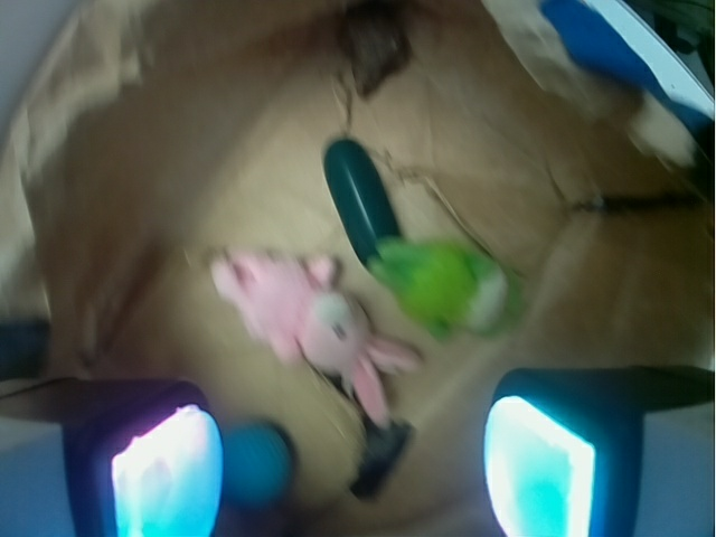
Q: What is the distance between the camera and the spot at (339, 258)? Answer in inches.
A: About 7.9 inches.
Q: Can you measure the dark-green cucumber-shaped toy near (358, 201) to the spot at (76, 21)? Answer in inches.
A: About 5.1 inches.
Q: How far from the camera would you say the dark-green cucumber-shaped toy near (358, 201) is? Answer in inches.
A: About 7.1 inches.
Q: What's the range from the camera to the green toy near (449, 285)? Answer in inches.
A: About 6.6 inches.
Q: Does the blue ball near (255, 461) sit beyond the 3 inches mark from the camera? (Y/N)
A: Y.
